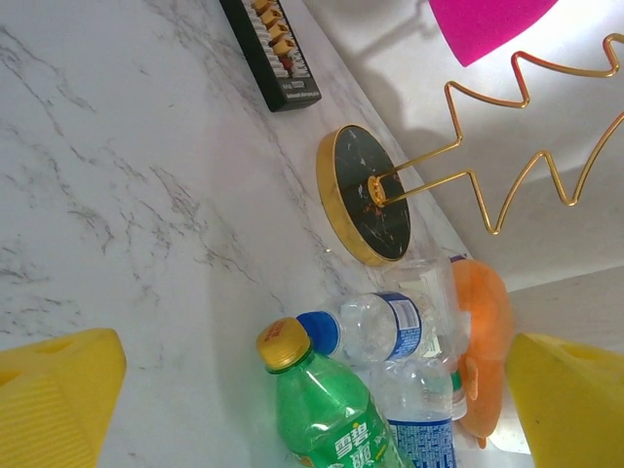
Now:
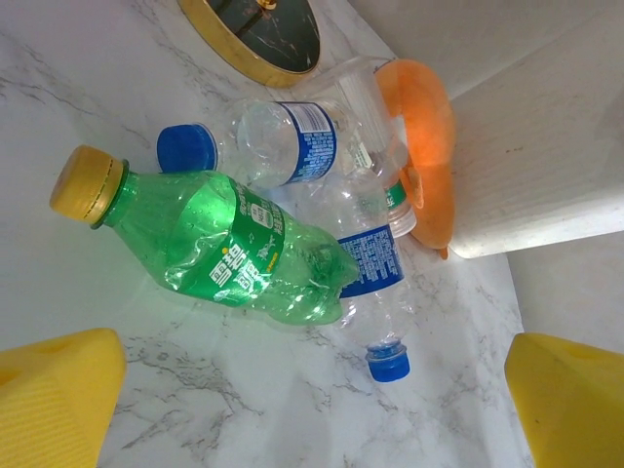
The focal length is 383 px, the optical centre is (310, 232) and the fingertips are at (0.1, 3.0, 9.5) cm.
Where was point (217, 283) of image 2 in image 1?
[338, 454]
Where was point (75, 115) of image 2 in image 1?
[245, 281]
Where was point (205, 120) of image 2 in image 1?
[323, 295]
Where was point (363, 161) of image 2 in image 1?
[432, 346]
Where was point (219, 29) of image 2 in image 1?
[344, 218]
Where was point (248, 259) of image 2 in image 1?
[367, 440]
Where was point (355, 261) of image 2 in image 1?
[419, 448]
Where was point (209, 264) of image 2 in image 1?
[338, 434]
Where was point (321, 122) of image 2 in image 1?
[413, 319]
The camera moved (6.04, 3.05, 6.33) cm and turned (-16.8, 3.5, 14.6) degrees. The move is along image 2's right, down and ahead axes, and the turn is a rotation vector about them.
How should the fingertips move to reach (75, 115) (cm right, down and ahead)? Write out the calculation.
Same point in image 1: (245, 281)
Lens distortion: small
Without the rotation = (245, 281) rotated by (16.8, -3.5, -14.6) degrees = (221, 187)
Disparity in x = 221 - 75 = 146 px
Pixels from centre = 221 - 310 = -89 px
Depth = (focal length × move right - pixels from centre × move ahead) / disparity = (383 × 6.04 - (-89) × 6.33) / 146 = (2313.32 - (-563.37)) / 146 = 2876.69 / 146 = 19.7 cm
Right of the camera ≈ -12.3 cm
Down from the camera ≈ -6.1 cm
Offset = (right, down, depth) - fingertips = (-12.3, -6.1, 19.7) - (0.1, 3.0, 9.5) = (-12.4, -9.1, 10.2) cm
Would closing now pinch that exact spot? no
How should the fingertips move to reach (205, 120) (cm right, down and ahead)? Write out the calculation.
Same point in image 1: (323, 295)
Lens distortion: small
Without the rotation = (323, 295) rotated by (16.8, -3.5, -14.6) degrees = (301, 181)
Disparity in x = 301 - 205 = 96 px
Pixels from centre = 301 - 310 = -9 px
Depth = (focal length × move right - pixels from centre × move ahead) / disparity = (383 × 6.04 - (-9) × 6.33) / 96 = (2313.32 - (-56.97)) / 96 = 2370.29 / 96 = 24.7 cm
Right of the camera = (x - centre x) × depth / focal length = (205 - 310) × 24.7 / 383 = -6.8 cm
Down from the camera = (y - centre y) × depth / focal length = (120 - 232) × 24.7 / 383 = -7.2 cm
Offset = (right, down, depth) - fingertips = (-6.8, -7.2, 24.7) - (0.1, 3.0, 9.5) = (-6.9, -10.2, 15.2) cm
Would closing now pinch that exact spot? no
